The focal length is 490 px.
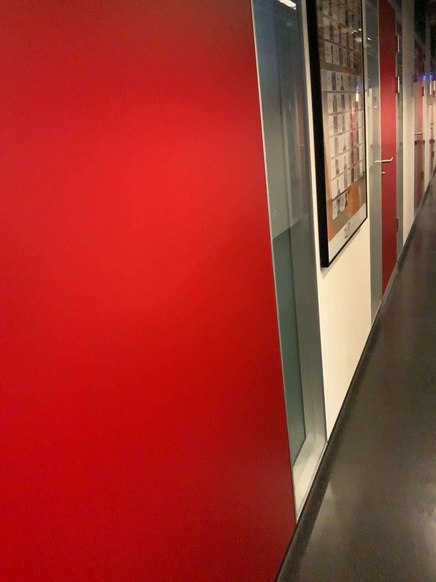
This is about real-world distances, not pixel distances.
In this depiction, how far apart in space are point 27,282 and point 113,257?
0.17 metres

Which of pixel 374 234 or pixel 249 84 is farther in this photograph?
pixel 374 234

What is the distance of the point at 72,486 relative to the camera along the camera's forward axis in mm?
675

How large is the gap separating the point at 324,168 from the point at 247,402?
0.98m

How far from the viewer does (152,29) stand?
818 mm

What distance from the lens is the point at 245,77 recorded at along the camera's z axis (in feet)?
3.91

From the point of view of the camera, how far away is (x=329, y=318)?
2.01m

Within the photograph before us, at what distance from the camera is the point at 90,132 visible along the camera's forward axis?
689 mm

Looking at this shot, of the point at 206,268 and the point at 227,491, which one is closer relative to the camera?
the point at 206,268

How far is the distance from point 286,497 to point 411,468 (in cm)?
72

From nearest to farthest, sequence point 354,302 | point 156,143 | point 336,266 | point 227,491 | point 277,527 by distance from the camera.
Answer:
point 156,143 → point 227,491 → point 277,527 → point 336,266 → point 354,302

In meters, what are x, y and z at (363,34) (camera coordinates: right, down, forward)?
(0.77, -1.32, 2.56)

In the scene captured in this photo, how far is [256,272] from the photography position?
1301mm

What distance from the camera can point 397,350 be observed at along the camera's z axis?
9.73ft

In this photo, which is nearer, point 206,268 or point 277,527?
point 206,268

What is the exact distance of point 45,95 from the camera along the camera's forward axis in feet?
2.01

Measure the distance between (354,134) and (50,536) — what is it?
2.25m

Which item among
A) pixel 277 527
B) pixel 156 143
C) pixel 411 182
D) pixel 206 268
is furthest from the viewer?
pixel 411 182

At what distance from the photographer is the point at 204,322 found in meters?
1.03

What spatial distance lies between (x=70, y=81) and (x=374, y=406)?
2214 mm

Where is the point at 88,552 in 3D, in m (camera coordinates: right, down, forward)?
(-0.19, 0.39, 0.71)

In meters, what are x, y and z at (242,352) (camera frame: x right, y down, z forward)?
(0.07, 0.17, 1.22)

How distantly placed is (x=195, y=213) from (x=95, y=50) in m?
0.37
